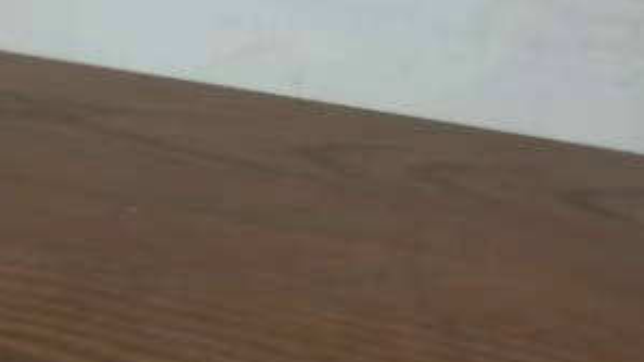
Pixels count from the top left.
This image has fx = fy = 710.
The surface at 148,248 and the surface at 350,233 sit about 0.13 metres from each other.
The image puts the surface at 337,261 at a depth of 0.42 metres.
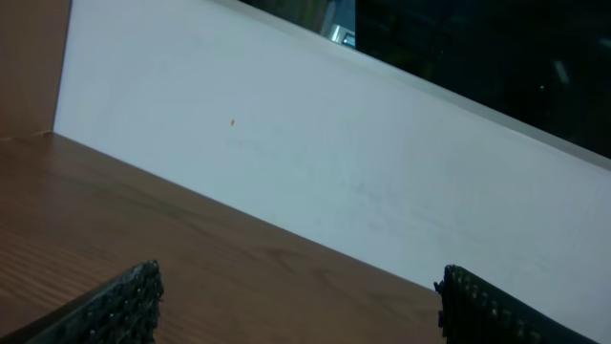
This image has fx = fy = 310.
The surface at 229,233 and the surface at 300,224 sit about 0.15 metres from each other.
The image puts the surface at 97,328 at a depth of 0.07 metres.
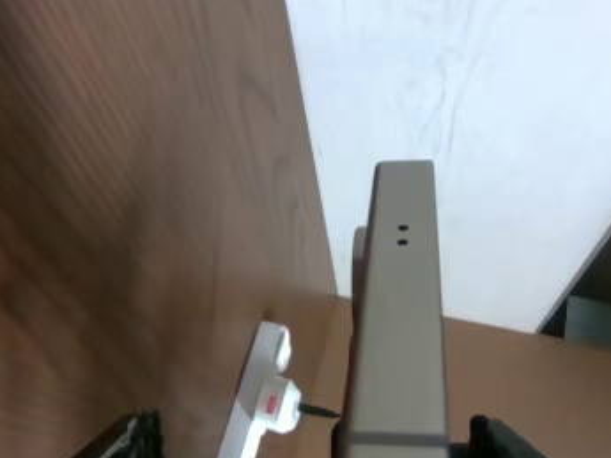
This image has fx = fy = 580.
The surface at 231,236 and the surface at 73,144 sit about 0.23 metres from each other.
The image puts the surface at 73,144 at a depth of 0.27 metres.
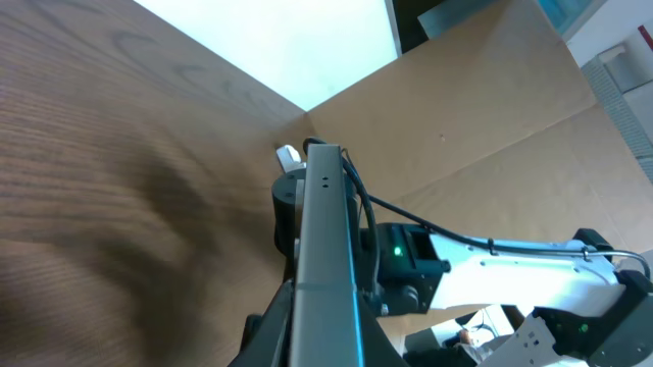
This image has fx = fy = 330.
The surface at 38,317 and the surface at 123,120 sit about 0.21 metres from each other.
The image puts the surface at 469,125 at a depth of 0.94 metres.
